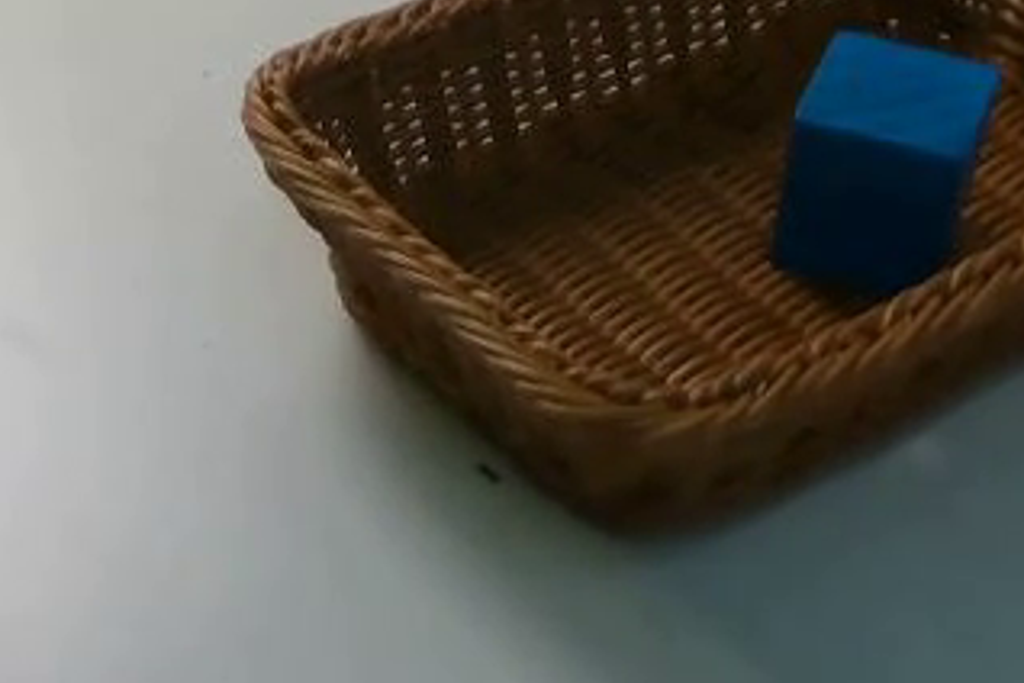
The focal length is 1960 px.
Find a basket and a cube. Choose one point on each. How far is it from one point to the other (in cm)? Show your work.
Basket: pixel (445, 272), depth ≈ 48.1 cm
Cube: pixel (883, 159), depth ≈ 52.2 cm
Gap in the image plane ≈ 12.2 cm
Depth gap = 52.2 − 48.1 = 4.1 cm
Straight-line distance = √(gap in the image plane² + depth gap²) = √(12.2² + 4.1²) = 12.9 cm
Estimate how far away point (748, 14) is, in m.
0.623
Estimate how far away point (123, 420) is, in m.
0.538
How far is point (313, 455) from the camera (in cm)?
53.1
